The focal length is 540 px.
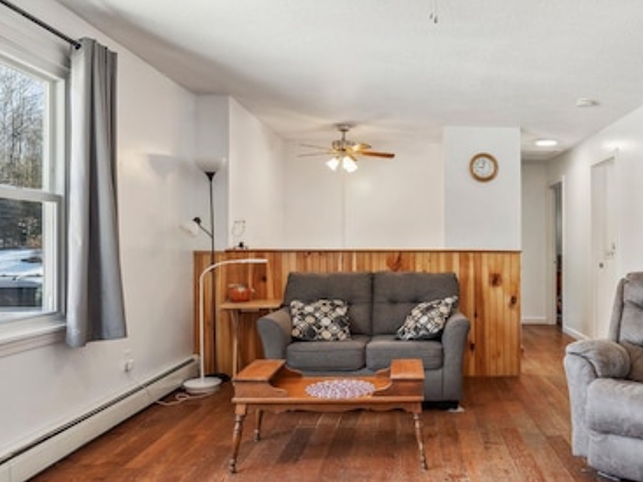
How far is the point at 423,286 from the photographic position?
420 centimetres

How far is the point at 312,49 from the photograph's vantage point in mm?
3576

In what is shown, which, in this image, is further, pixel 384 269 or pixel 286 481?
pixel 384 269

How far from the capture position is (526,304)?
7.47 metres

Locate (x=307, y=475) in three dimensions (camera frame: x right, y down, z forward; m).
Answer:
(-0.06, 1.17, 2.63)

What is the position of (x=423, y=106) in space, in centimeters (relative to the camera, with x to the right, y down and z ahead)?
(92, -118, 477)

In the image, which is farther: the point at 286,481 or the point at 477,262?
the point at 477,262

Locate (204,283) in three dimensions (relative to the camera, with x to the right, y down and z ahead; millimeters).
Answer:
(-964, 372, 4776)

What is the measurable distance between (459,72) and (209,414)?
2.96 m

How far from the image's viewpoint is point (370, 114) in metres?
5.21

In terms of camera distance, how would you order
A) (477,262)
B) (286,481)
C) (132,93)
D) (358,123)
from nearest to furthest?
(286,481)
(132,93)
(477,262)
(358,123)

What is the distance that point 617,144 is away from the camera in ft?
15.9

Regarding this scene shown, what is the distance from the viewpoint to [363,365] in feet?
12.0

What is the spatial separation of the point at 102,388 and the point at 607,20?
11.8ft

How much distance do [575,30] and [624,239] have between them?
2.37 meters

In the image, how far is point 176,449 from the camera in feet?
10.1

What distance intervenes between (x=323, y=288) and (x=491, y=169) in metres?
2.28

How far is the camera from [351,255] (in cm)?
472

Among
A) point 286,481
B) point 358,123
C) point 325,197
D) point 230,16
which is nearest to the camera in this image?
point 286,481

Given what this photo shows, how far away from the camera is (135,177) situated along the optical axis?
153 inches

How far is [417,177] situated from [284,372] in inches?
173

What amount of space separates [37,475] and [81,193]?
143 centimetres

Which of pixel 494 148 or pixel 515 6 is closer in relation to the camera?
pixel 515 6
